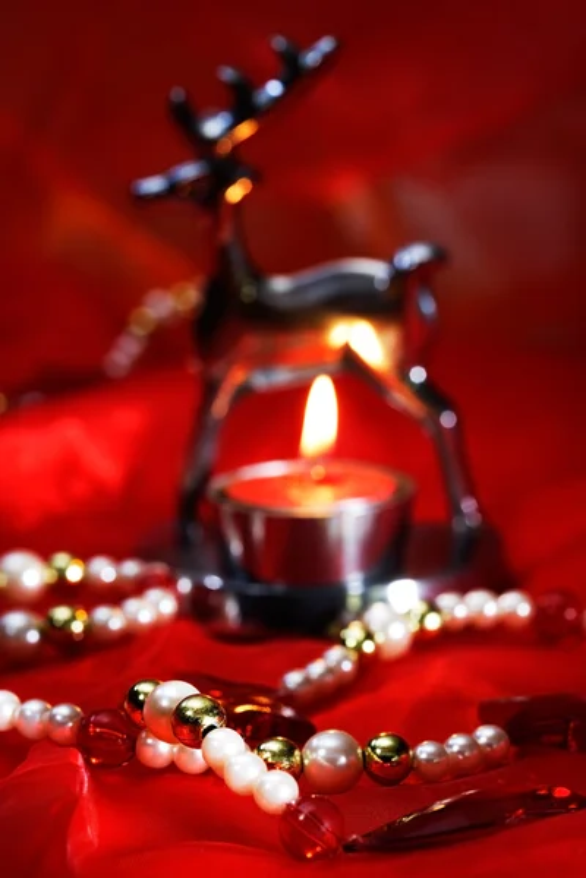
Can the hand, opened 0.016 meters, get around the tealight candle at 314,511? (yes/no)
No
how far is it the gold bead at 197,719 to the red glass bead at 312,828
0.030 meters
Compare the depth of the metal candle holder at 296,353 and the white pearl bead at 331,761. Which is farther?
The metal candle holder
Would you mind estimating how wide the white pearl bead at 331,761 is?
0.010 meters
